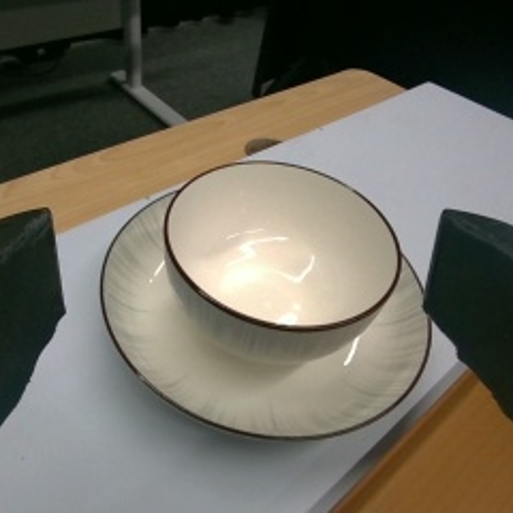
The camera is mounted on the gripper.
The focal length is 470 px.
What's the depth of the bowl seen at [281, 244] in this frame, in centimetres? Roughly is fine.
31
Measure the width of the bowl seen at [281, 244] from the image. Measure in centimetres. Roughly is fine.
11
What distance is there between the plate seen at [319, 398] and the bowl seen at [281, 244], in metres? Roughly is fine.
0.11
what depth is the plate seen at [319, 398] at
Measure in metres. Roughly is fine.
0.24
